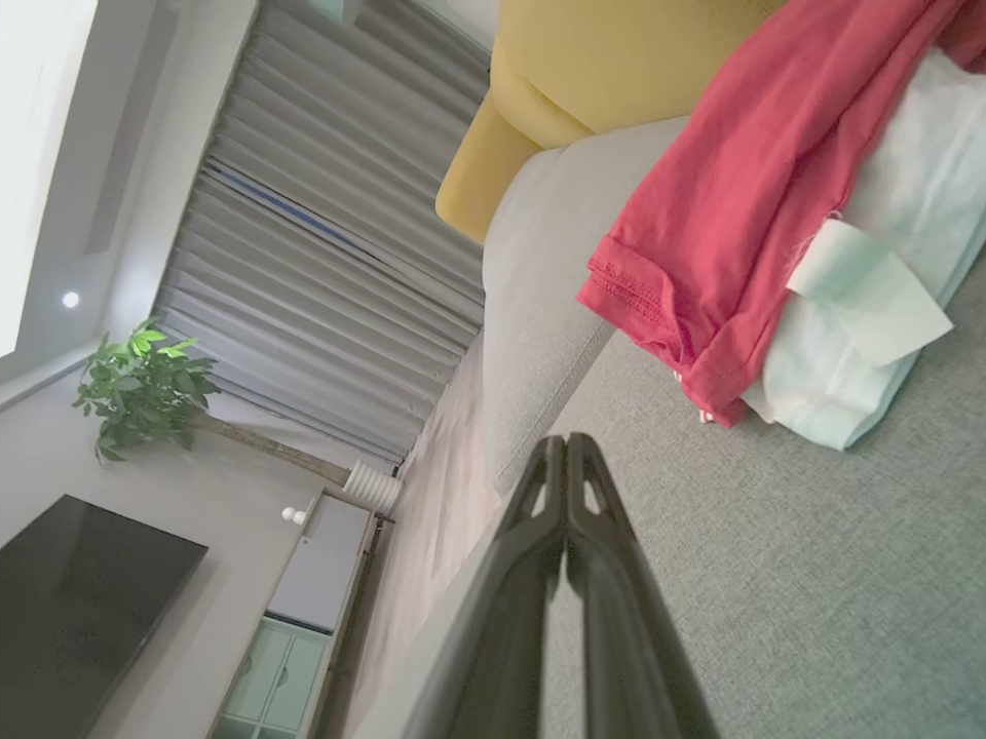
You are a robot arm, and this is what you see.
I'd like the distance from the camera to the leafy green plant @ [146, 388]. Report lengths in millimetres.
That's 2813 mm.
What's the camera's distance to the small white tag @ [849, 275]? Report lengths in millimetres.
I'd say 164 mm.
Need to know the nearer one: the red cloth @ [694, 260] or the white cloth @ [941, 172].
The white cloth is nearer.
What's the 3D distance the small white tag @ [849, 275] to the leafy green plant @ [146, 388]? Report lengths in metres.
Around 3.606 m.
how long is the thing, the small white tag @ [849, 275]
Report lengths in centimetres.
It measures roughly 4.7 cm.
